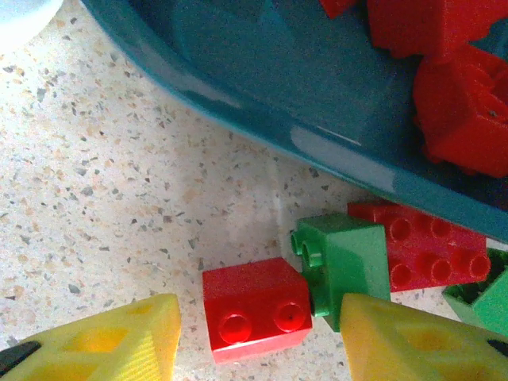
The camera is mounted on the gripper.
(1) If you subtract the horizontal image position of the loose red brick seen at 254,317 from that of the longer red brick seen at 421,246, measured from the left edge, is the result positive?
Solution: yes
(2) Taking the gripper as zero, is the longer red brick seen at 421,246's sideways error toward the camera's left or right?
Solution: right
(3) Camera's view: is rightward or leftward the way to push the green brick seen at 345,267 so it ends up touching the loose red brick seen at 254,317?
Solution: leftward
